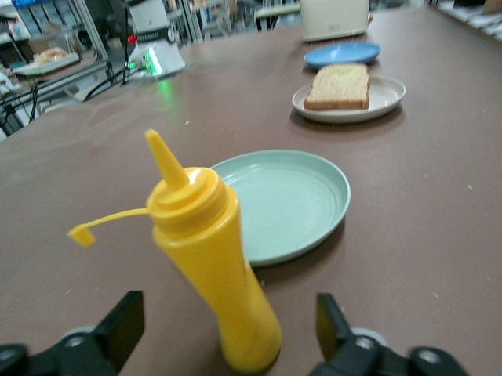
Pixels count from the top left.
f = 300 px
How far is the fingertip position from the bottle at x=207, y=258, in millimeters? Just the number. 34
